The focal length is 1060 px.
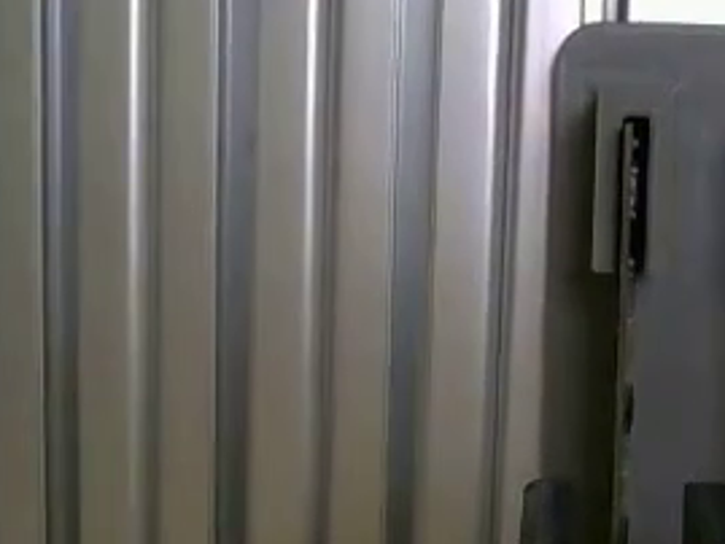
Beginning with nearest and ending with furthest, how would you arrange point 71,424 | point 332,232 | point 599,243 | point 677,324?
point 599,243, point 677,324, point 332,232, point 71,424

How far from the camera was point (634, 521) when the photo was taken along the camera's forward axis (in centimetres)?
22.7

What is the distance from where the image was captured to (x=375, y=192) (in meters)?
0.238

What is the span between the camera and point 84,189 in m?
0.253

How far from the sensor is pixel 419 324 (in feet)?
0.791

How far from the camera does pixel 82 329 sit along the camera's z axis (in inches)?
10.14

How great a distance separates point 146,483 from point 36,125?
8.6 centimetres

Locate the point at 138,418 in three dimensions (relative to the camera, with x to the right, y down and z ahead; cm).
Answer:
(-5.0, 3.4, 25.7)

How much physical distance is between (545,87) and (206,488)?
0.121 m

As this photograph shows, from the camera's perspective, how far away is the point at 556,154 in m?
0.225

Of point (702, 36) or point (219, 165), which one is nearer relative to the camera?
point (702, 36)

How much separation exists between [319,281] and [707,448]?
94 mm

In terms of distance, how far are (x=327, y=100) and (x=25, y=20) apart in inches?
2.77

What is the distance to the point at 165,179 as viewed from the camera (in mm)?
249

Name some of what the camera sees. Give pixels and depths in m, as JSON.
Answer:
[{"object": "table", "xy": [98, 257], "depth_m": 0.254}, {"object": "grey holder", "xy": [715, 95], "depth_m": 0.213}, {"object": "ram", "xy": [626, 311], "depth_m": 0.203}]

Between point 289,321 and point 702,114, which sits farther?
point 289,321

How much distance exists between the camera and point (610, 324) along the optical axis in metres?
0.227

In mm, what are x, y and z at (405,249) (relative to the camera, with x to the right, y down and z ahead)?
(10, -5, 240)
